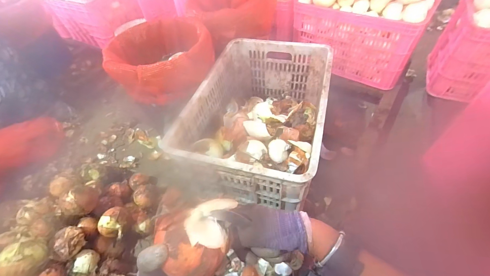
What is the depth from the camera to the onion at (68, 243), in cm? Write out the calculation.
Opposite edges: (68, 226), (68, 260)
True span across the view ≈ 9.8 cm
Span in the image = 260 - 226 = 34 px
Focal length ≈ 220 px
Distance from the camera = focal length · true span / span in the image = 220 · 9.8 / 34 = 63.4 cm
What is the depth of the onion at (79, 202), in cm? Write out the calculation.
Opposite edges: (58, 200), (98, 200)
True span across the view ≈ 12.6 cm
Span in the image = 98 - 58 = 40 px
Distance from the camera = focal length · true span / span in the image = 220 · 12.6 / 40 = 69.3 cm
